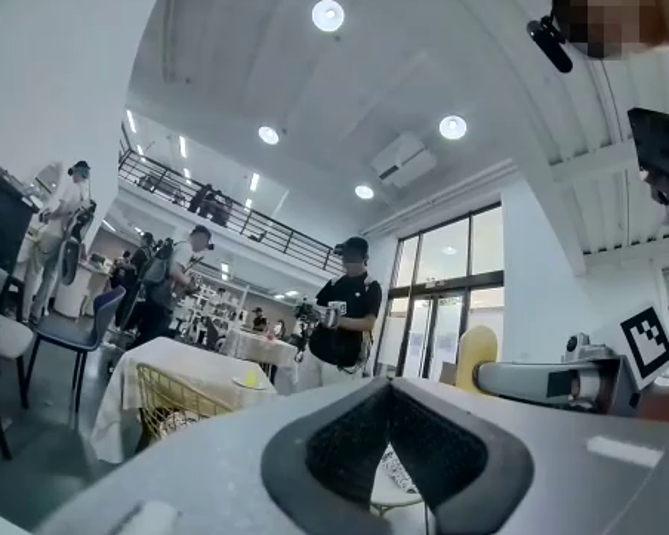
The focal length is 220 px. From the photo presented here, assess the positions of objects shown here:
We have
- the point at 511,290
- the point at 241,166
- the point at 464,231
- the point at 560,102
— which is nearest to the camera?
the point at 560,102

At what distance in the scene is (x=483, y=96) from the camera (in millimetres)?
926

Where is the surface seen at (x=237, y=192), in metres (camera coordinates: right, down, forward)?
(-3.072, -2.299, 6.803)

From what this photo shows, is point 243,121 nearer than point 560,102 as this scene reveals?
No

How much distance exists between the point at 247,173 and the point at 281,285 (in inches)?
133.78

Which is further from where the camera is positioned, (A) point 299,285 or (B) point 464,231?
(A) point 299,285

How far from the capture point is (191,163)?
20.257 feet

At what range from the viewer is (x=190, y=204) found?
17.545 feet

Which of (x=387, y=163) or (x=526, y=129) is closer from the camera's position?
(x=526, y=129)

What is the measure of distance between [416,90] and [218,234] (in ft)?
17.639

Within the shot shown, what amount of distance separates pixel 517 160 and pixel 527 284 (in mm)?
2486

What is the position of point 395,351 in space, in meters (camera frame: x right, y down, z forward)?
(1.434, 2.048, 5.065)

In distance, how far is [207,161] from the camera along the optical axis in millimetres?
6112

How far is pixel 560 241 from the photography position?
163.4cm

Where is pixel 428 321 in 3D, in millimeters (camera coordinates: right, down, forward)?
(2064, 1226, 4594)

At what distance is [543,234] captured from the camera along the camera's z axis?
2.606 metres

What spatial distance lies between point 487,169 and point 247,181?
632.2 centimetres

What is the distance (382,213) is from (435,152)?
2.566 m

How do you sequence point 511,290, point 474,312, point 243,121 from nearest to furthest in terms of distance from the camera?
point 511,290 < point 474,312 < point 243,121

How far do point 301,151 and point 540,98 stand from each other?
18.792 feet

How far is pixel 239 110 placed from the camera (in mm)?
4979

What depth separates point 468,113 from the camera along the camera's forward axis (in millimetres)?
3377

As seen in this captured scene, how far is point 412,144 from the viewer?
4.221 metres
